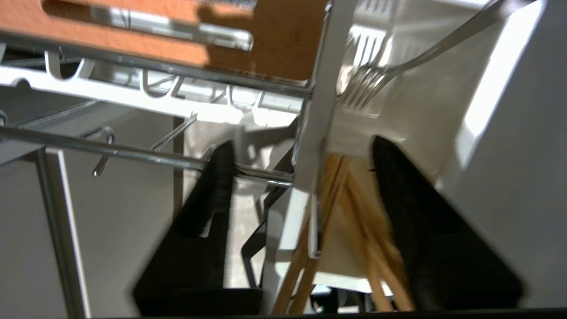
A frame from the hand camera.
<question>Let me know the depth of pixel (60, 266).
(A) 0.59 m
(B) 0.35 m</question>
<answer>B</answer>
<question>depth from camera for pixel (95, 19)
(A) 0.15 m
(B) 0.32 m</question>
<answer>A</answer>
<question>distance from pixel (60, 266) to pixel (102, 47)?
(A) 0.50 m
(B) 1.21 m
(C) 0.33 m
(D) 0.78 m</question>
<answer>C</answer>
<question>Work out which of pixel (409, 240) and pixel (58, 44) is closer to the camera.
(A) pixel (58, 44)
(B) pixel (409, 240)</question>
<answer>B</answer>
